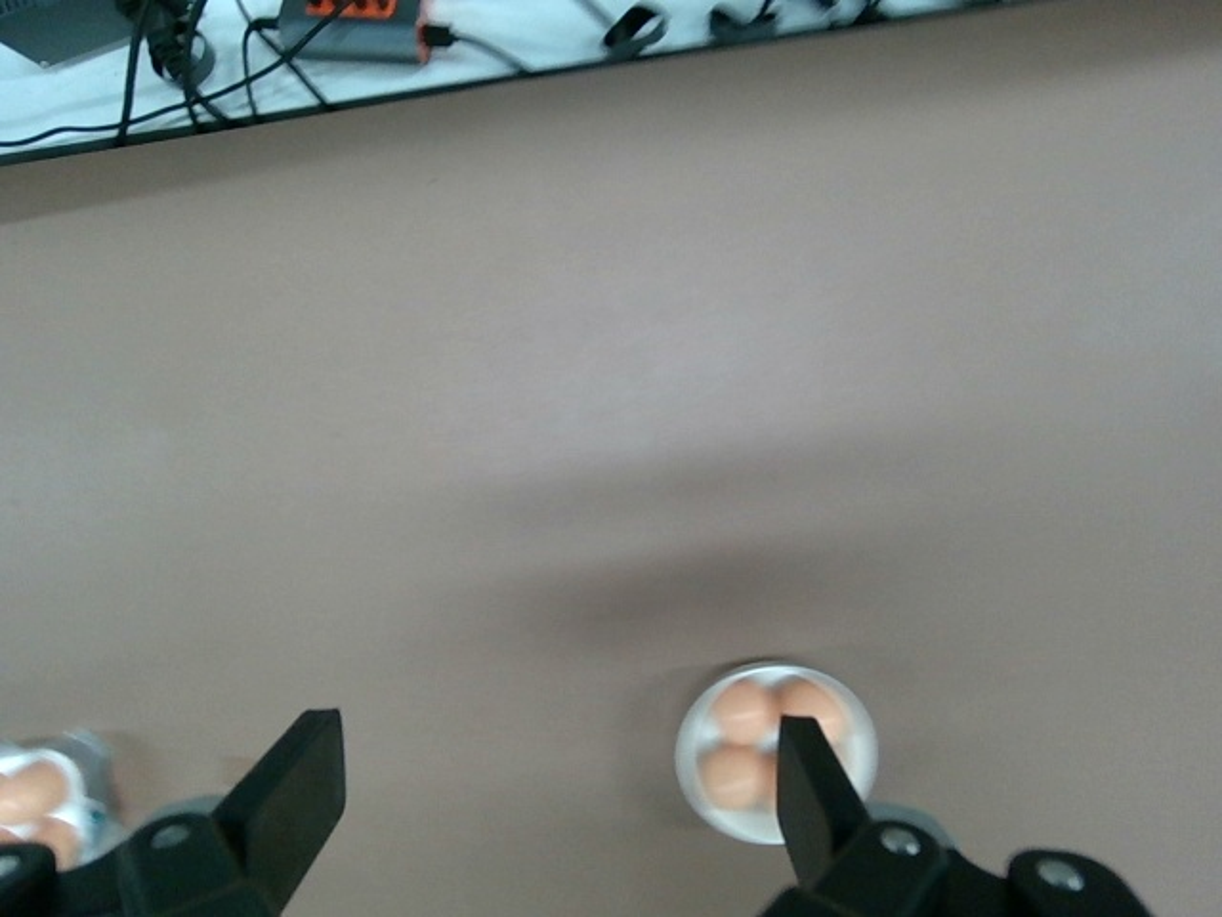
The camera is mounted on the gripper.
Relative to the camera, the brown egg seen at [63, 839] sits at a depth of 0.52 meters.
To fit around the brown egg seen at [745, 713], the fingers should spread 0.04 meters.
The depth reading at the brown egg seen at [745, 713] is 0.47 meters.
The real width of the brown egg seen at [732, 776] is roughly 0.04 meters.
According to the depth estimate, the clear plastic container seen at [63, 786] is 0.52 meters from the camera.
